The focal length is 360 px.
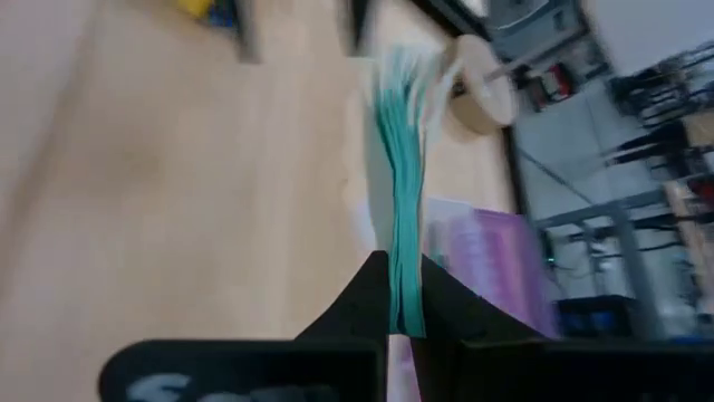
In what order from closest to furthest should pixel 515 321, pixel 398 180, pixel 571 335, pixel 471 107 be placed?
pixel 515 321, pixel 398 180, pixel 471 107, pixel 571 335

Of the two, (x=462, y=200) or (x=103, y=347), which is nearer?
(x=103, y=347)

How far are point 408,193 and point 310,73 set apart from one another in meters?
0.25

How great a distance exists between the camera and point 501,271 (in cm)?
42.3

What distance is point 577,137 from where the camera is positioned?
155.37 inches

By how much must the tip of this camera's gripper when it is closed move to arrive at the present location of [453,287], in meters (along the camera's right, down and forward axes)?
(0.010, 0.000, -0.030)

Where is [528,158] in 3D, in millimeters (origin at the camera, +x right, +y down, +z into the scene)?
(1360, -363, 2888)

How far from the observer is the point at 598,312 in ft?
5.45

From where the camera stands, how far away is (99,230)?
18.2 cm

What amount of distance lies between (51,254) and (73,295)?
2.2 centimetres

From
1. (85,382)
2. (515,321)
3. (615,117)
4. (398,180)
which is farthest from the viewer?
(615,117)

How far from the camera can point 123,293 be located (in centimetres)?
18.1

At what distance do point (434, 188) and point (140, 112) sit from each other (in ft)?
0.92

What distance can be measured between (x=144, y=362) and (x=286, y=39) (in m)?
0.32

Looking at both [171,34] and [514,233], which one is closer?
[171,34]

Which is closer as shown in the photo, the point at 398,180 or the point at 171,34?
the point at 398,180

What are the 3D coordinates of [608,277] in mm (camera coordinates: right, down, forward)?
(1615, 479, 2313)

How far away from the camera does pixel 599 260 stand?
2.37 m

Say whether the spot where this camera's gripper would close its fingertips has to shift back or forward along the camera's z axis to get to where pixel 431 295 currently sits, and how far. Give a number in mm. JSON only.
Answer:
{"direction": "back", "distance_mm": 34}

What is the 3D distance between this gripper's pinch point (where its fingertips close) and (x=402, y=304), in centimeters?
2.0

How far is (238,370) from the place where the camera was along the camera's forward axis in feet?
0.12

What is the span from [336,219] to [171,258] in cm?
12.5

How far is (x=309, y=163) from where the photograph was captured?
286 mm

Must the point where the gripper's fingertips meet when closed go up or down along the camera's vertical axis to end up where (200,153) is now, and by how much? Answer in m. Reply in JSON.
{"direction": "up", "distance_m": 0.050}

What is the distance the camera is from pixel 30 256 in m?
0.16

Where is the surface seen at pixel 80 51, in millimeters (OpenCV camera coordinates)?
(-154, -84, 199)

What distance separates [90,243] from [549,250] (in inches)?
111.29
